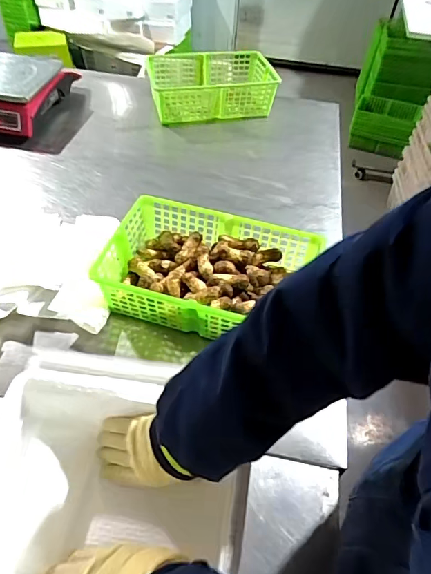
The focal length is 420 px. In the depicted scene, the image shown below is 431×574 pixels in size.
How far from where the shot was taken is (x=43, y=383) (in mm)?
500

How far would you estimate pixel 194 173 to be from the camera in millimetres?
983

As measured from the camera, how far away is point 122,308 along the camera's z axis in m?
0.697

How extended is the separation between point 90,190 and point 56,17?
183.1 cm

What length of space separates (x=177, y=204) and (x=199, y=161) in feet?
0.984

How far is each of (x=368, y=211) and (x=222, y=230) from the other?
1531mm

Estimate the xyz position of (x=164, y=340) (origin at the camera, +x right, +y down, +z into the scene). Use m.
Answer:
(-0.086, 0.088, 0.690)

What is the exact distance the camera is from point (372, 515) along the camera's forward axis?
0.406m

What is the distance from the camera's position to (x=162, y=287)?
0.705m

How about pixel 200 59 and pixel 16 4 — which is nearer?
pixel 200 59

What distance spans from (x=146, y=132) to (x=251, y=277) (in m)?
0.564

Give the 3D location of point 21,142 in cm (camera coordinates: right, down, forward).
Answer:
(-47.4, -35.3, 100.8)

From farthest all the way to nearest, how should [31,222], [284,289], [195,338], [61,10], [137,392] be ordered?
[61,10] → [31,222] → [195,338] → [137,392] → [284,289]

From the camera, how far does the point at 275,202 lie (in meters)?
0.926

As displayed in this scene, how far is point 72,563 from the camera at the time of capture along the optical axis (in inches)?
17.87

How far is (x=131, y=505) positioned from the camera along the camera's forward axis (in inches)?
20.13

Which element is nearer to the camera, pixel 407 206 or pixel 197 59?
pixel 407 206

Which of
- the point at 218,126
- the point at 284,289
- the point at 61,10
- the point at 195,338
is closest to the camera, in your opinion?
the point at 284,289

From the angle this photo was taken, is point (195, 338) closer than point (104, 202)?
Yes

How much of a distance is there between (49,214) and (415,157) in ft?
4.885

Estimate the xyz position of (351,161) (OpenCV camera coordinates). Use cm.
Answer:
(67.8, -63.0, 212.0)

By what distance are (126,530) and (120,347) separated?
26.6 centimetres

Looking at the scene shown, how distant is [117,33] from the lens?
214.8 cm
